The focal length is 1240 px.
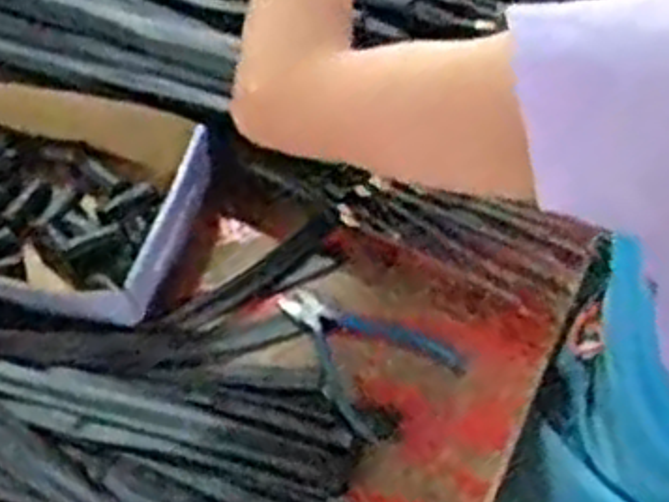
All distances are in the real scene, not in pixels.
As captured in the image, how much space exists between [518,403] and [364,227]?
20.4cm

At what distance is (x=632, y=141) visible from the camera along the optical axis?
0.695m

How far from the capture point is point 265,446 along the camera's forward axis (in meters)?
0.902

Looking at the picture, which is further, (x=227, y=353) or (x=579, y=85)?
(x=227, y=353)

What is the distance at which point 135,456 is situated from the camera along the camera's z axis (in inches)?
35.19

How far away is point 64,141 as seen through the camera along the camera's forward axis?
110.0 centimetres

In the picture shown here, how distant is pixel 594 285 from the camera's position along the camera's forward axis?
977 mm

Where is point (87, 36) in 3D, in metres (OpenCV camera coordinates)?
(-0.219, -0.189, 1.124)

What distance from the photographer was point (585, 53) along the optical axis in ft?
2.296

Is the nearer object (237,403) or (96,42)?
(237,403)

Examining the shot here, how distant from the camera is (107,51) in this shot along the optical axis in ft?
3.643

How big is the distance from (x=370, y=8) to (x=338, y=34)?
0.867 feet

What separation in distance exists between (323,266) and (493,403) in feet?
0.618

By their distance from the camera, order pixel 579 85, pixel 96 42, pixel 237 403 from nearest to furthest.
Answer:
pixel 579 85, pixel 237 403, pixel 96 42

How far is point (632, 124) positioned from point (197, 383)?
408 millimetres

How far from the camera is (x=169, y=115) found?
3.512 feet

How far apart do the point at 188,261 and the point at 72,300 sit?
4.80 inches

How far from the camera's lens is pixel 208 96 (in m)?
1.048

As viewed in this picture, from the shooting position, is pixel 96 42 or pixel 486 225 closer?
pixel 486 225

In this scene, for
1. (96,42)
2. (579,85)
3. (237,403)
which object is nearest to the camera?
(579,85)

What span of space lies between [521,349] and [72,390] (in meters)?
0.349

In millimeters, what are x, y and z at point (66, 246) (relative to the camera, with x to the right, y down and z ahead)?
(-222, -3, 1032)

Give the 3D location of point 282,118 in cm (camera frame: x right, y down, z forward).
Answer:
(-3.5, -8.8, 84.5)
